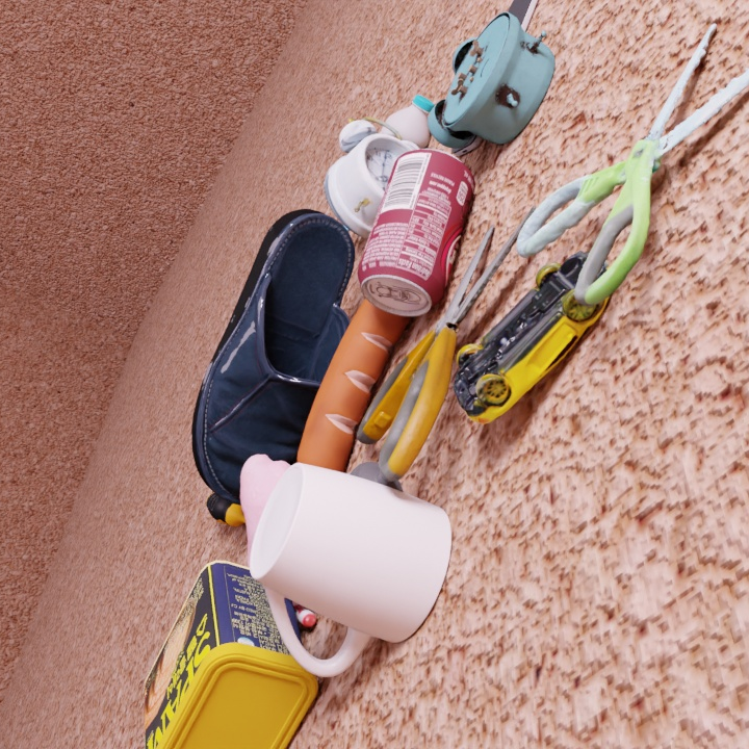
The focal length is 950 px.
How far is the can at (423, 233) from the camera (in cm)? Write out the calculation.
Endpoints: (443, 152), (389, 313)
Real size ≈ 12.3 cm
Size in the image = √((443 - 389)² + (313 - 152)²) = 170 px
Distance from the camera = focal length × real size / size in the image = 950 × 12.3 / 170 = 68.7 cm
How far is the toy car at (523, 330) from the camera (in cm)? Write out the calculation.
Endpoints: (453, 389), (586, 257)
Real size ≈ 9.7 cm
Size in the image = √((586 - 453)² + (389 - 257)²) = 187 px
Distance from the camera = focal length × real size / size in the image = 950 × 9.7 / 187 = 49.3 cm
